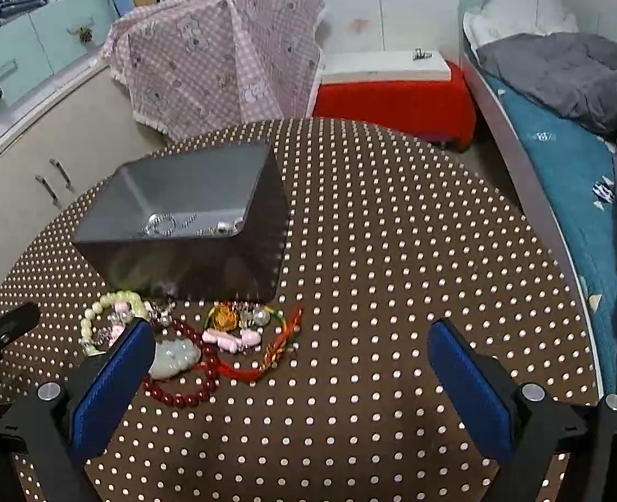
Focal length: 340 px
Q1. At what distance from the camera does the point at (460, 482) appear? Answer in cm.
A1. 12.8 centimeters

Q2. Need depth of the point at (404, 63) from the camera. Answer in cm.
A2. 121.7 centimeters

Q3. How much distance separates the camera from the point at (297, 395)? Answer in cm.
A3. 17.7 centimeters

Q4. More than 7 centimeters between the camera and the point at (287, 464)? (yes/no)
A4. yes

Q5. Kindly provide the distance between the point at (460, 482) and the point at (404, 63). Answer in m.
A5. 1.444 meters

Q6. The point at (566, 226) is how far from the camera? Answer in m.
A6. 0.546 meters

